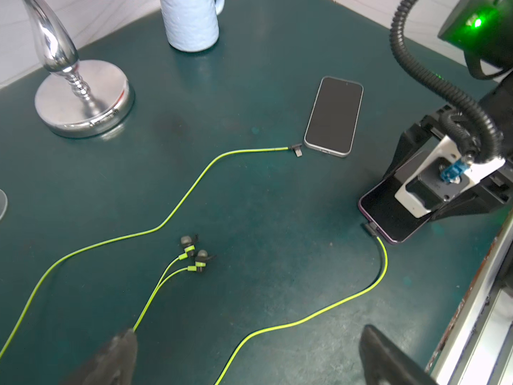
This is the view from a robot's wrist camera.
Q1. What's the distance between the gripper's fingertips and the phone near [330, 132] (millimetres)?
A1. 344

